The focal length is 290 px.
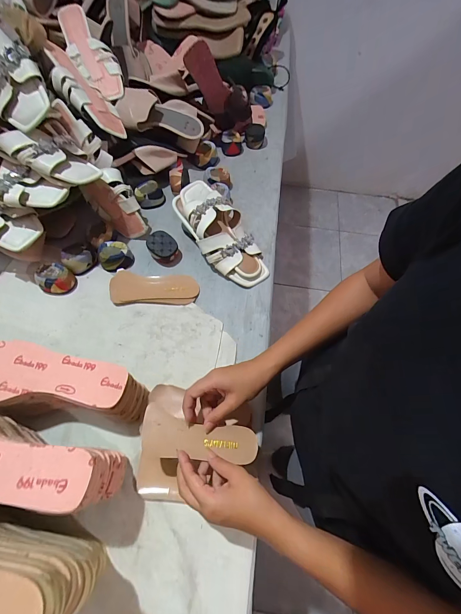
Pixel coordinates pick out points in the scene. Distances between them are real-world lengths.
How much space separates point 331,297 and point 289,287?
3.464 feet

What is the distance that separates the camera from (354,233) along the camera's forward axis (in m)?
1.624

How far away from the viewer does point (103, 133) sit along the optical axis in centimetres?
53.7

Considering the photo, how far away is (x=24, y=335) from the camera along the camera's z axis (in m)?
0.507

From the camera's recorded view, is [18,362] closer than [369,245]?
Yes

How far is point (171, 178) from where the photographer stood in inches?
24.46

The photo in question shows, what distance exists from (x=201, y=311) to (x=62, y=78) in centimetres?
47.1

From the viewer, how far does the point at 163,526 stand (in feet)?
1.273

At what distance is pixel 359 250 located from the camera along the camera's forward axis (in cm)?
158.0

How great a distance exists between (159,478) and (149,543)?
0.075 m

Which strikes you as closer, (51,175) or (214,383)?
(214,383)

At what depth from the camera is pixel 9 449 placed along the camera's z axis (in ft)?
0.980

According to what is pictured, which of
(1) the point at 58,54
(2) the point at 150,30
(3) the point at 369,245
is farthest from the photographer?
(3) the point at 369,245

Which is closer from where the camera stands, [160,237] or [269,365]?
[269,365]

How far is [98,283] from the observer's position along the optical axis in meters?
0.550

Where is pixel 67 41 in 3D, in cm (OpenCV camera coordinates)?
(-33.0, -53.8, 58.6)

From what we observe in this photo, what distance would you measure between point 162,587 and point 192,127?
0.778 meters

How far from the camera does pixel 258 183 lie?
2.274 feet

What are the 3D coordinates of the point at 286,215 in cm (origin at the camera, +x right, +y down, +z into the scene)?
(31.1, -50.7, 159.4)

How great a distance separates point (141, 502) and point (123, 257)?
41.0 cm

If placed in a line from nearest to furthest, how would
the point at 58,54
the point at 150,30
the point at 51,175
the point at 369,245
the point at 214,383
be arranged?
the point at 214,383 < the point at 51,175 < the point at 58,54 < the point at 150,30 < the point at 369,245

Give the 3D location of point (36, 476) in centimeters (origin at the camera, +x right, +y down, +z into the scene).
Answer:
(-19.5, 17.0, 29.0)

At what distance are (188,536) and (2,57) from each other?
27.50 inches
